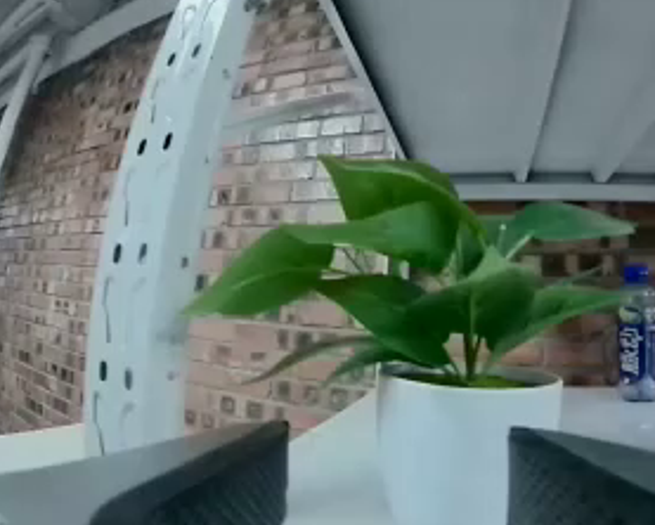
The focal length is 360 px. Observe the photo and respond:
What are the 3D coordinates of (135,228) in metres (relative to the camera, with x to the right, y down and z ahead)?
(-0.095, -0.016, 0.172)

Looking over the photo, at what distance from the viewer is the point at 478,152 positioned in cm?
55.4

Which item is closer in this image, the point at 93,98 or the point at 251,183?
the point at 251,183

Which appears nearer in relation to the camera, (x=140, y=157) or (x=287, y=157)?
(x=140, y=157)

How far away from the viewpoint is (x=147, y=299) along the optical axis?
0.160 metres

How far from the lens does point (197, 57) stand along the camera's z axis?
0.182m

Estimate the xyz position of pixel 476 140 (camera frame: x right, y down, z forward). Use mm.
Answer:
(232, -195, 514)

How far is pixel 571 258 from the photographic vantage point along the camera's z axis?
1.963ft

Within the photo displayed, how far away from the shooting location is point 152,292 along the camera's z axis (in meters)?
0.160

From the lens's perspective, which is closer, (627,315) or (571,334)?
(627,315)

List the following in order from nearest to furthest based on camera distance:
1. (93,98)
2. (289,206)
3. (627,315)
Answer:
(627,315) → (289,206) → (93,98)

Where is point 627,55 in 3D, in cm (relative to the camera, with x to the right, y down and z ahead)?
(31.3, -22.5, 26.4)

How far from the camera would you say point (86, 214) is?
1.239 meters

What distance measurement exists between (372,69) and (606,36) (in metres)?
0.261

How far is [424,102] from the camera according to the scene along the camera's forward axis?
43.9 cm

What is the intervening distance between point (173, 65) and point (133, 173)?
0.068m

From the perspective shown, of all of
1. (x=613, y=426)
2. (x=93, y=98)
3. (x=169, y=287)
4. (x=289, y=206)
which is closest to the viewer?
(x=169, y=287)

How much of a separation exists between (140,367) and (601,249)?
0.752m

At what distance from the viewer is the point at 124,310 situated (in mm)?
166

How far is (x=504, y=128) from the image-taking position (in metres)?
0.466

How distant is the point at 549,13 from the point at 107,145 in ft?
4.880

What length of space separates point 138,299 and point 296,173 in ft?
2.508

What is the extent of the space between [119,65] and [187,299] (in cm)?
173.4
